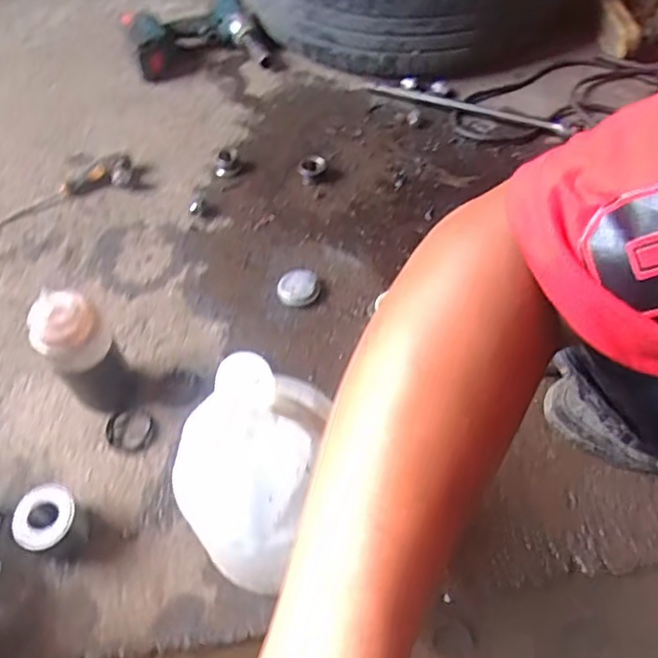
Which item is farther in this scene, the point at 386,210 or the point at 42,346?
the point at 386,210

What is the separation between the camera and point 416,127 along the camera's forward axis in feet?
3.220

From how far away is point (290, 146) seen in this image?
0.941m

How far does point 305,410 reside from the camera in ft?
1.398

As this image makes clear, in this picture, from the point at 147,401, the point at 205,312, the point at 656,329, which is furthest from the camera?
the point at 205,312

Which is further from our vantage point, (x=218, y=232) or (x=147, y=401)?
(x=218, y=232)

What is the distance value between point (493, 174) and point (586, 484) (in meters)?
0.481

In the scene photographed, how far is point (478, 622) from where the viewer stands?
1.911ft

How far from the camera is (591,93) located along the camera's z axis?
3.302ft

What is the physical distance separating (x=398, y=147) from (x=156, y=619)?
71.6 centimetres

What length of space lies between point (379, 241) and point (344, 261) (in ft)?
0.188

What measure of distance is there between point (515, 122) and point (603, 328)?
80.9 cm

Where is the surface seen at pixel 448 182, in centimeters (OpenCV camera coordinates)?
(17.5, -21.5, 90.3)

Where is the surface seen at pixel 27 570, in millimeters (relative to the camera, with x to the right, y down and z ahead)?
(-293, 235, 614)

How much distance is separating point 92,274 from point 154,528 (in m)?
0.365

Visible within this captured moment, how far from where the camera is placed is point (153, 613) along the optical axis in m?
0.589

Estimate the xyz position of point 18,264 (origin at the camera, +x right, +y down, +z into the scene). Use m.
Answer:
(-0.421, -0.088, 0.842)

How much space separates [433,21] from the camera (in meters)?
0.930

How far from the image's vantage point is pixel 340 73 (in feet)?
3.473

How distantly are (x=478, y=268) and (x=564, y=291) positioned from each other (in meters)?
0.037

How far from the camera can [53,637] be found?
0.586m

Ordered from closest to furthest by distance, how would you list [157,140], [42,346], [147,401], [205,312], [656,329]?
[656,329]
[42,346]
[147,401]
[205,312]
[157,140]
